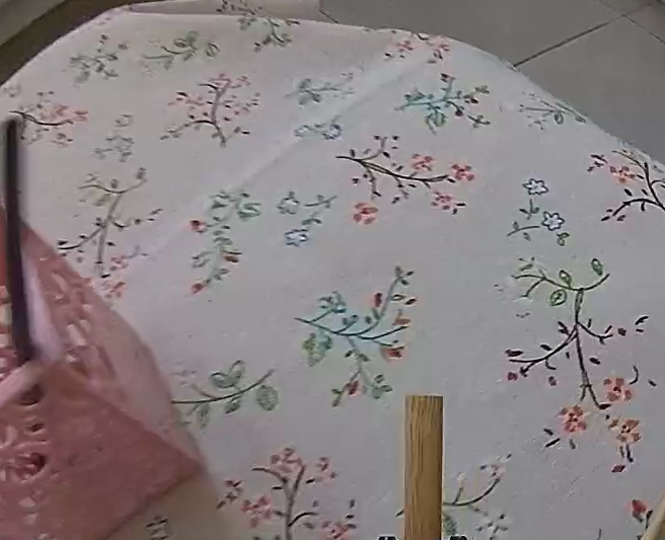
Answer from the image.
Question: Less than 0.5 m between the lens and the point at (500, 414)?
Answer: Yes.

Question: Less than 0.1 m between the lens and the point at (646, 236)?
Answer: No.

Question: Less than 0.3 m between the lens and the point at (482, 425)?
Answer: Yes.

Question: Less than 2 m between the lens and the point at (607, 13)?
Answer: Yes.

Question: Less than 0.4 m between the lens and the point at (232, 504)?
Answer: Yes.

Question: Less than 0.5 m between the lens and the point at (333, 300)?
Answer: Yes.

